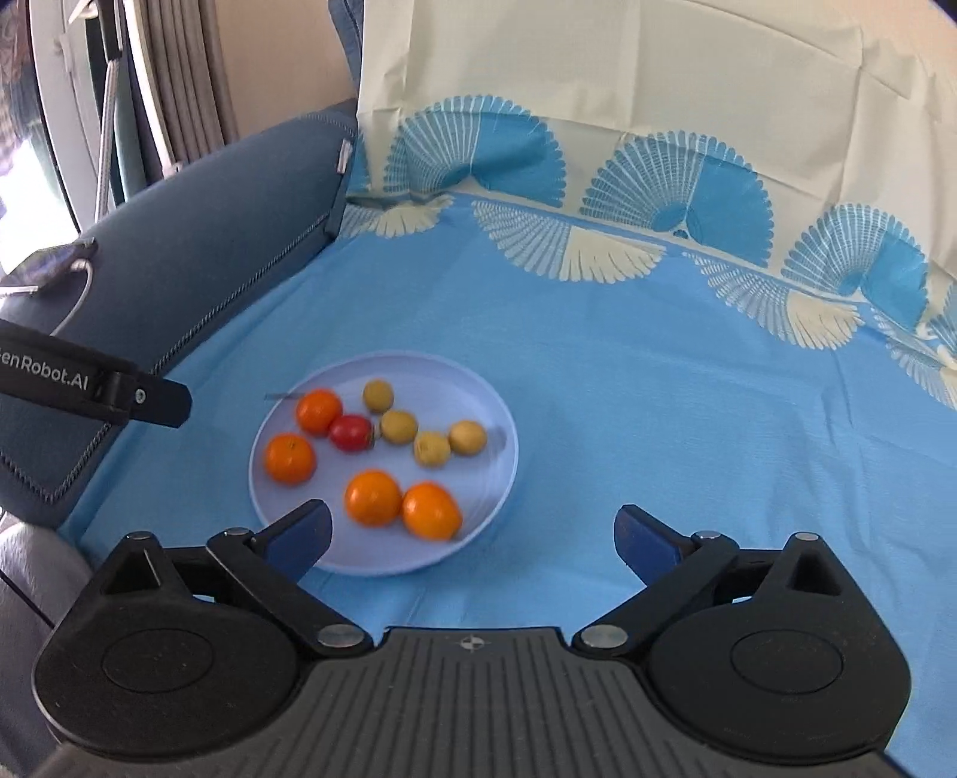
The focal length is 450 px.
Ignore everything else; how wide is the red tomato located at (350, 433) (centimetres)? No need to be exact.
3 cm.
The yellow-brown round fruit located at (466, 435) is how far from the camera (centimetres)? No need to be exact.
32 cm.
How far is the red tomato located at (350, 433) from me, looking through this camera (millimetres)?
319 mm.
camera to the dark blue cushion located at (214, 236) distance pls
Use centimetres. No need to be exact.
39 cm.
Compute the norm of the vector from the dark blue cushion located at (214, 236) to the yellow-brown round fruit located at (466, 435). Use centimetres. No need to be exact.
35 cm.
